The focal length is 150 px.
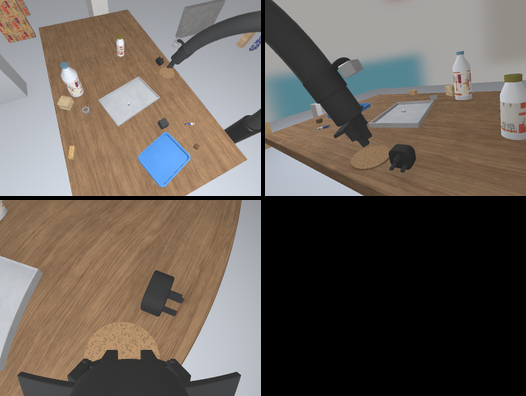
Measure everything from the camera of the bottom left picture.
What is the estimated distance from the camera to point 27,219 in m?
0.27

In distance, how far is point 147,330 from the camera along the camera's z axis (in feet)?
0.59

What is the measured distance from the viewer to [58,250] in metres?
0.23

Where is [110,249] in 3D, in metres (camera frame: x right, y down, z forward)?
(-0.029, -0.074, 0.222)

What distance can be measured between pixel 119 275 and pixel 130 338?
0.09 meters

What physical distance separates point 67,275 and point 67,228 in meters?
0.10

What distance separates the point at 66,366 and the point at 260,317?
1189 mm

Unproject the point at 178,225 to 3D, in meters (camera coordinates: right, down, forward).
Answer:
(0.083, -0.124, 0.234)

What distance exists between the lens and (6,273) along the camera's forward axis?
21.8cm

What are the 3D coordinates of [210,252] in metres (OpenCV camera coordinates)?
(0.126, -0.071, 0.214)

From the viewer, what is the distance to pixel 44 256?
22.6 cm

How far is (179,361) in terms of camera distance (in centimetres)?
16.5

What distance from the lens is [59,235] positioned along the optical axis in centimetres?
24.0

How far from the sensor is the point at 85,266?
0.700ft

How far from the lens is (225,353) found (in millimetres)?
761
